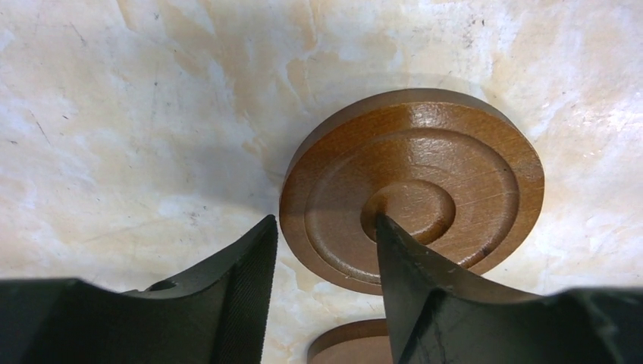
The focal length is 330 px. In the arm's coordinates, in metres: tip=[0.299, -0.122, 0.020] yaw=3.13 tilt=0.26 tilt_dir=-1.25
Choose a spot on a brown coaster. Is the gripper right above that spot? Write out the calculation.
Brown coaster: at (418, 155)
Going straight down, the gripper lands at: (326, 224)
Error right in the image ≈ 0.036 m
Error up in the image ≈ 0.038 m
Image right, in the arm's axes = (cos(yaw), sin(yaw)) = (cos(3.13), sin(3.13)) = (-1.000, 0.012)
Image up, in the arm's axes = (-sin(yaw), cos(yaw)) = (-0.012, -1.000)
Move = error right · image right + error up · image up = 0.036 · (-1.000, 0.012) + 0.038 · (-0.012, -1.000) = (-0.036, -0.038) m
New position = tip + move = (0.299, -0.122) + (-0.036, -0.038) = (0.263, -0.160) m
Length of the move = √((-0.036)² + (-0.038)²) = 0.052 m
Lined up (within 0.02 m)? 0.052 ≥ 0.02, so no
